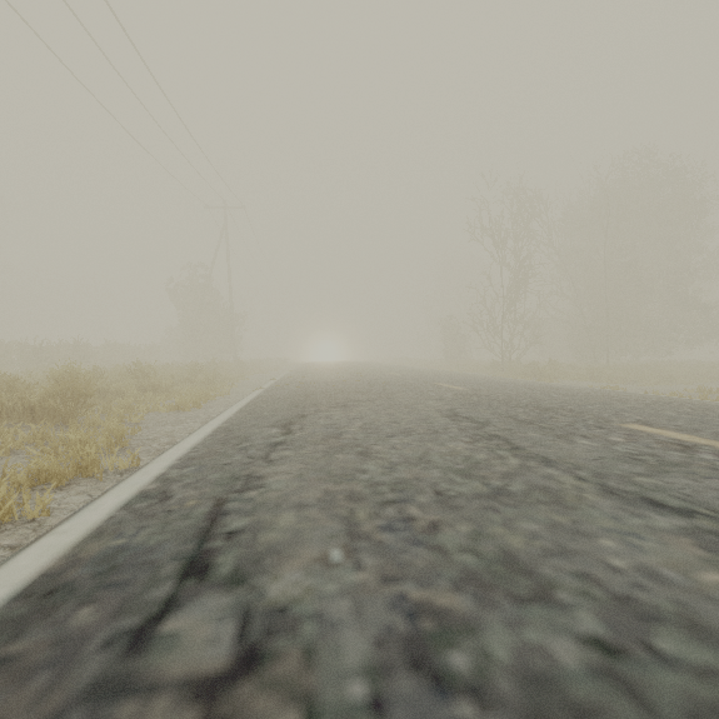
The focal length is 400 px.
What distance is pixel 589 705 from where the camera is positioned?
2.42 ft

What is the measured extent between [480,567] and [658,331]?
31.4m

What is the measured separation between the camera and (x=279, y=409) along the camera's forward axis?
496cm

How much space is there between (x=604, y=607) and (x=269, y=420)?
11.4 feet

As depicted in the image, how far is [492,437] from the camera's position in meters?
2.96

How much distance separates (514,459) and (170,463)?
216cm

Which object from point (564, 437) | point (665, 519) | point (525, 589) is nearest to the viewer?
point (525, 589)

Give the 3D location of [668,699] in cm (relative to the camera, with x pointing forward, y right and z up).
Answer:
(75, 56, -62)

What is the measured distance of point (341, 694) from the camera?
0.78m

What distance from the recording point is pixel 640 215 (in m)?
26.0

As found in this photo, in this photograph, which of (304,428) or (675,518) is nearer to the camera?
(675,518)

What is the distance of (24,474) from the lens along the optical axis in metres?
2.69

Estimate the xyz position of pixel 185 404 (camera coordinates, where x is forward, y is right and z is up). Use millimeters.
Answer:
(6064, -2660, -700)

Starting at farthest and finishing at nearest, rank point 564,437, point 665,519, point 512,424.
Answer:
point 512,424 > point 564,437 > point 665,519

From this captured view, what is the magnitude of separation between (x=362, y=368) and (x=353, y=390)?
430 inches

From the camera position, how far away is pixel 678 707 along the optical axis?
73 centimetres

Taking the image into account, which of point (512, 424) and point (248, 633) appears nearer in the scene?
point (248, 633)

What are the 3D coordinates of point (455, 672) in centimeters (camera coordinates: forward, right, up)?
(82, 19, -64)

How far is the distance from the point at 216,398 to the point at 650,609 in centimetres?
797

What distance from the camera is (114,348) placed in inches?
887

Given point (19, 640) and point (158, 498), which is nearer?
point (19, 640)
